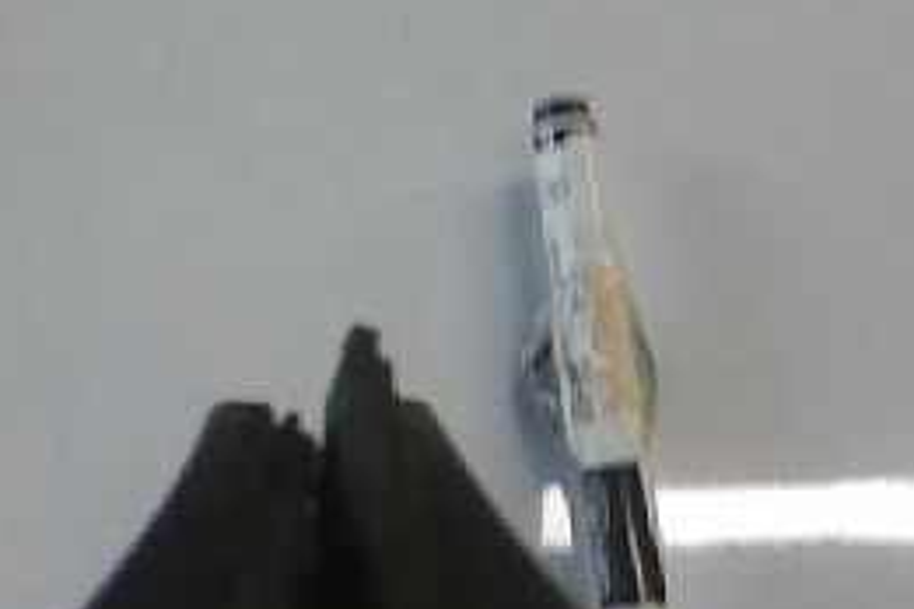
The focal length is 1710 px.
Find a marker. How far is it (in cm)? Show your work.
Pixel: (586, 288)
Edge pixels: (560, 398), (647, 388)
Span in the image = sqrt((647 - 560)^2 + (398 - 388)^2) = 88 px
Real span: about 1.9 cm
Depth = focal length * real span / span in the image = 1710 * 1.9 / 88 = 36.9 cm
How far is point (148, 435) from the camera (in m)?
0.384
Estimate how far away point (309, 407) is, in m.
0.384
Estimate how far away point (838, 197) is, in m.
0.394
